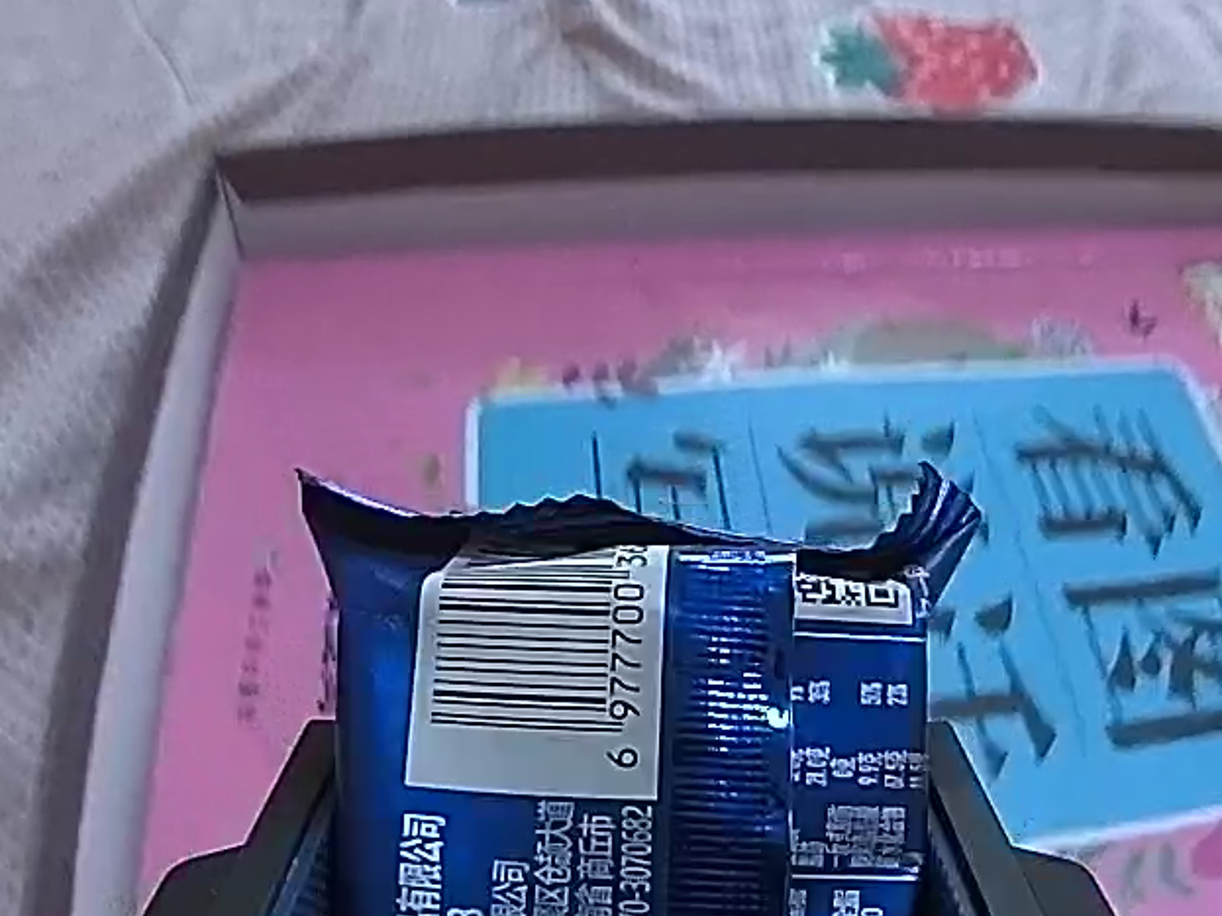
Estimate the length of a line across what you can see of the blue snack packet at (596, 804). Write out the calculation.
Real size ≈ 5.0 cm
Edge pixels: (336, 808), (924, 800)
Apparent size = √((924 − 336)² + (808 − 800)²) = 588 px
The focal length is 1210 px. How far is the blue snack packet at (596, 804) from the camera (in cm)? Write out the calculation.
Depth = focal length × real size ÷ apparent size = 1210 × 5.0 ÷ 588 = 10.3 cm
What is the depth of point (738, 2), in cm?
37.3
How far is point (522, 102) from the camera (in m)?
0.334
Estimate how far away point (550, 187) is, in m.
0.288
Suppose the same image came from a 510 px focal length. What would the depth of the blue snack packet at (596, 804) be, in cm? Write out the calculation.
Depth = focal length × real size ÷ apparent size = 510 × 5.0 ÷ 588 = 4.3 cm
